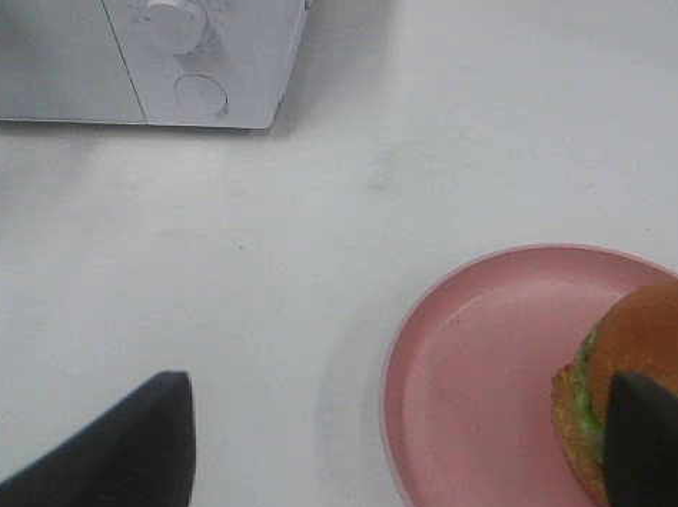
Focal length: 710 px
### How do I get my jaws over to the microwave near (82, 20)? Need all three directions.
Left 0.199 m / up 0.036 m / forward 0.388 m

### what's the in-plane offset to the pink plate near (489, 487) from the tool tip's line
Right 0.047 m / down 0.169 m

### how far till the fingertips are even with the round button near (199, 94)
0.407 m

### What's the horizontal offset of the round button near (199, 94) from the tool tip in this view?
Left 0.134 m

